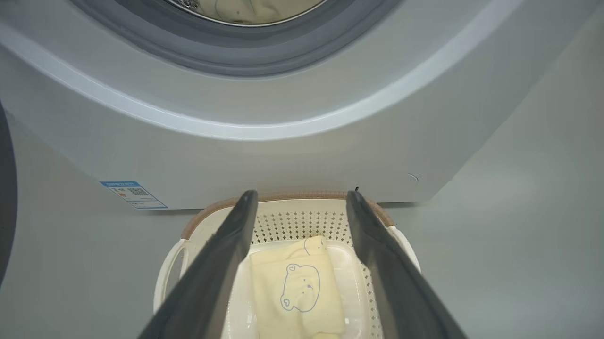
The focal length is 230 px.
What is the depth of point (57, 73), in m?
0.203
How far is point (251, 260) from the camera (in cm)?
37.4
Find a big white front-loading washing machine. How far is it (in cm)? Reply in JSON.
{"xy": [198, 107], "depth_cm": 26.2}
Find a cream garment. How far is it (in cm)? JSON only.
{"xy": [296, 294], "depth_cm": 33.8}
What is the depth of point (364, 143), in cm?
29.5
